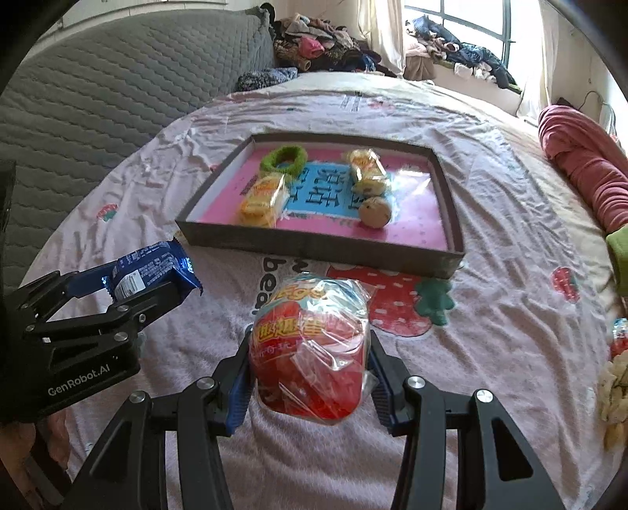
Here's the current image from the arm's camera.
> Determine whether the spot at pixel (357, 393) is positioned farther from the camera than the spot at pixel (219, 144). Yes or no?
No.
> From this vantage point, how far off is the spot at pixel (356, 121)? Roughly is fine. Answer in a sentence.
It's 0.42 meters away.
> quick q: the spot at pixel (365, 466) farther from cam than the spot at pixel (111, 316)? Yes or no?
Yes.
> How much distance lies between the spot at pixel (356, 121) and the spot at pixel (357, 393), point to point? Roughly is fine. Tell me briefly.
About 0.50 meters apart.
> Distance, the spot at pixel (330, 196) to the spot at pixel (365, 466)? Roughly is fine. Tell me briefly.
Looks like 0.27 meters.
